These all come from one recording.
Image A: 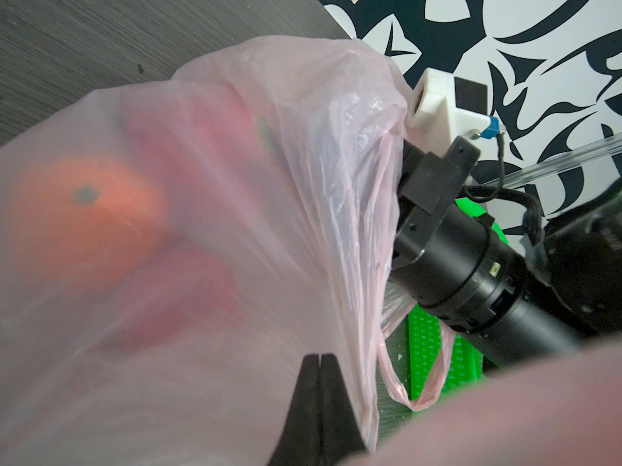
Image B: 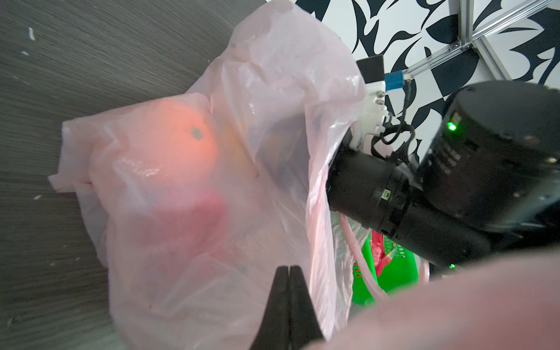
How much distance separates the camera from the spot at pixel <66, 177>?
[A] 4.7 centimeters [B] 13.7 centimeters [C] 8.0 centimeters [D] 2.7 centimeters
[B]
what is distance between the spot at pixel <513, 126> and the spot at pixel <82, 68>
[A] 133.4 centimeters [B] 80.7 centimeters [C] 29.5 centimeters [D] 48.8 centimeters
[C]
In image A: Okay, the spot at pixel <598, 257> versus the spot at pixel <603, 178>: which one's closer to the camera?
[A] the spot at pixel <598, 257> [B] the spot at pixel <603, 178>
[A]
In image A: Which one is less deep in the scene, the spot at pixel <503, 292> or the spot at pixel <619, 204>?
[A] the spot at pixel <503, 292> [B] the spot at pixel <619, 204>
[B]
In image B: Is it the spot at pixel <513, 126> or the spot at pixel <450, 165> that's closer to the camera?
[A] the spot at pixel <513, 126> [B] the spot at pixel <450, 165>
[A]
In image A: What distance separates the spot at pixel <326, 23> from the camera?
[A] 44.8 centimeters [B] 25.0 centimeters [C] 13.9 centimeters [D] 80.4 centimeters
[A]
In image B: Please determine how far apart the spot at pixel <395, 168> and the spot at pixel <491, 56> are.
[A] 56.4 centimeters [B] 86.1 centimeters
[B]
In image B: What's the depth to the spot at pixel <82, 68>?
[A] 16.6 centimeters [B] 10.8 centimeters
[A]
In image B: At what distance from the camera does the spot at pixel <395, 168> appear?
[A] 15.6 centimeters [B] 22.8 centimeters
[A]
